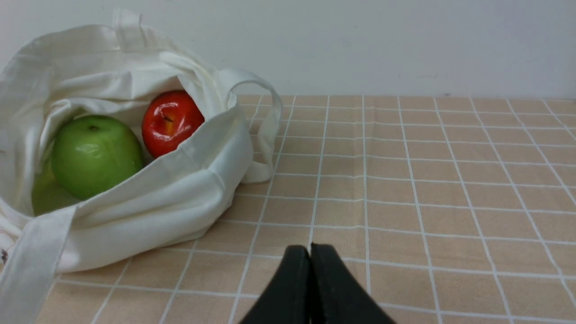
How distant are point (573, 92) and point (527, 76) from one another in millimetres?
74

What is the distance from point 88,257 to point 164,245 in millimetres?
61

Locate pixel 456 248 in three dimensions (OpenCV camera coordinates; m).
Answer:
(0.142, 0.069, 0.345)

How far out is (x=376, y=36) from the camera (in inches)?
21.45

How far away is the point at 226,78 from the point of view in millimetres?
341

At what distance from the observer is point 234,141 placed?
0.32 meters

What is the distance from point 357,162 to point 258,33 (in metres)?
0.24

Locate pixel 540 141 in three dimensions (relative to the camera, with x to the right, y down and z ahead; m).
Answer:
(0.300, -0.030, 0.487)

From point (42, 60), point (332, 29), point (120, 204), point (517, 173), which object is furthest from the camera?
point (332, 29)

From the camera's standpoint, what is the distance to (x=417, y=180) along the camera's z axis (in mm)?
420

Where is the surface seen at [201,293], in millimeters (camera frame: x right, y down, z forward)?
(-63, 93, 300)

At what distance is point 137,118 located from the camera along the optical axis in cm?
40.2

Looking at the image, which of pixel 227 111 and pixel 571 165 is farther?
pixel 571 165

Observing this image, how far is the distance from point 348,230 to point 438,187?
11.8cm

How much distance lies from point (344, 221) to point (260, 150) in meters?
0.12

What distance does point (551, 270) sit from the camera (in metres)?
0.33

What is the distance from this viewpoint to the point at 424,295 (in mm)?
306

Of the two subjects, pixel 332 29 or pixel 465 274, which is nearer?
pixel 465 274

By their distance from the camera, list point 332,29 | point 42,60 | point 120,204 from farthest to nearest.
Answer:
point 332,29 → point 42,60 → point 120,204

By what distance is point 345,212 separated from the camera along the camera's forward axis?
1.237 feet

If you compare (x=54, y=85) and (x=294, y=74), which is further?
(x=294, y=74)

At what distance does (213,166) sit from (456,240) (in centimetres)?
21.6

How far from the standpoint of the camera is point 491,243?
1.154ft
